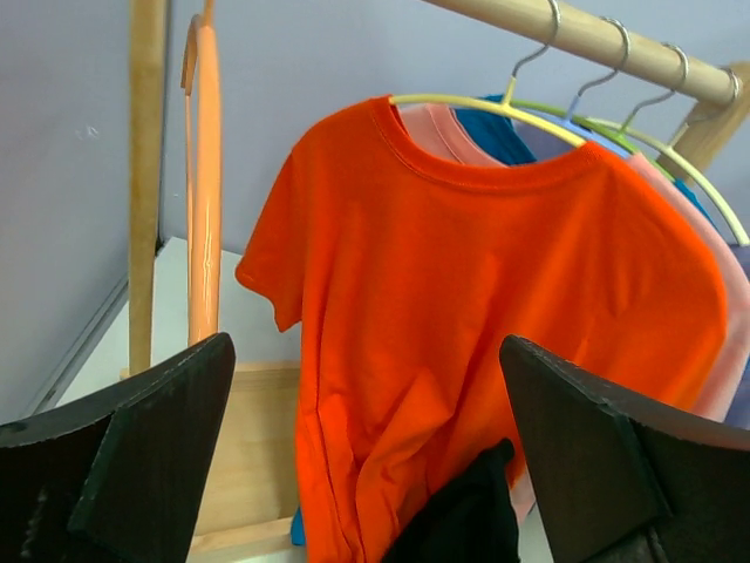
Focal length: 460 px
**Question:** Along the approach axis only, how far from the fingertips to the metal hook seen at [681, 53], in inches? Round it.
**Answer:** Moving straight along its axis, the tool tip reaches the level of the metal hook seen at [681, 53] after 13 in.

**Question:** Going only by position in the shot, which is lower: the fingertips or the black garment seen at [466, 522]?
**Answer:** In the shot, the black garment seen at [466, 522] appears lower than the fingertips.

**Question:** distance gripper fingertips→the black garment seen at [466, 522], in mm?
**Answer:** The black garment seen at [466, 522] is located 361 mm from the end effector's fingertips.

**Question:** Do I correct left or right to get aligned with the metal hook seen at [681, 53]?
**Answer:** To grasp the metal hook seen at [681, 53], the jaws have to slide right.

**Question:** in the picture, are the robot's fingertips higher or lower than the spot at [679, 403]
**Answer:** In the picture, the robot's fingertips appear higher than the spot at [679, 403].

